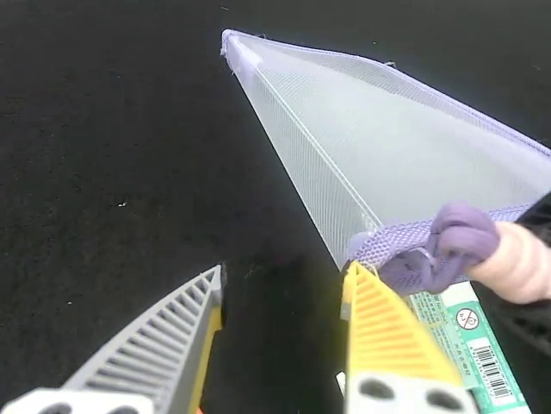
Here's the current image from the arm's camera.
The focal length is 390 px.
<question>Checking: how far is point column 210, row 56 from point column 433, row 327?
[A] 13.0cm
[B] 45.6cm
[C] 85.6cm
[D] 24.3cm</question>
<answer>D</answer>
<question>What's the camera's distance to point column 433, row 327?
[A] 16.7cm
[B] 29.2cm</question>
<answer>A</answer>
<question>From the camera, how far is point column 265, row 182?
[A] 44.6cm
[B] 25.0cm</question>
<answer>B</answer>
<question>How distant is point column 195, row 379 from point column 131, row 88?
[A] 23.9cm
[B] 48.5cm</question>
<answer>A</answer>
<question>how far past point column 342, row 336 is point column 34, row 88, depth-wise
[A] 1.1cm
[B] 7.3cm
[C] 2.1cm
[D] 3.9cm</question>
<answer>B</answer>
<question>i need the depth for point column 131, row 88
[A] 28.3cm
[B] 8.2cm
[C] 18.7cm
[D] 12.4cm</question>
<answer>A</answer>
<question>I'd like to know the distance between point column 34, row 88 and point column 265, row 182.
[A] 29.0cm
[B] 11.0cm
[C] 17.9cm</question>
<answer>C</answer>
